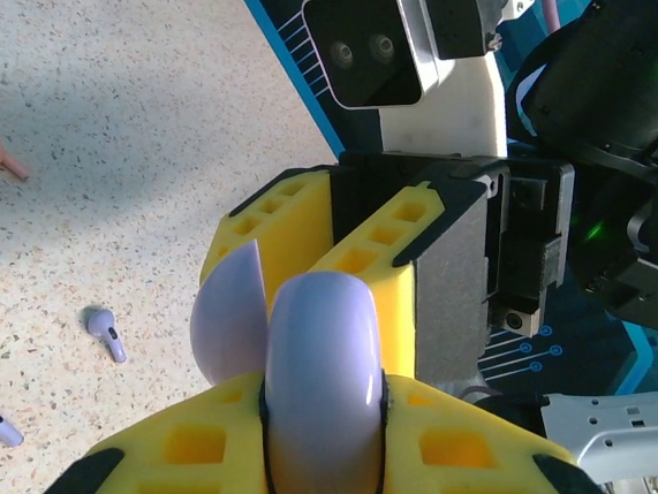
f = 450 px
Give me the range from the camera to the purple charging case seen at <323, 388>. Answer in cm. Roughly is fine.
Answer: 7 cm
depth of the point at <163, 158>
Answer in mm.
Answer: 358 mm
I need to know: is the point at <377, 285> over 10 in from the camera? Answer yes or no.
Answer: no
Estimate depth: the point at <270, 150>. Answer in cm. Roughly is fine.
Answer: 50 cm
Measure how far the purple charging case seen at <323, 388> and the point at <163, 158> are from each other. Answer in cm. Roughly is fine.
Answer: 33 cm
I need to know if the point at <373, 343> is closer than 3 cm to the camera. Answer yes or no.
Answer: no
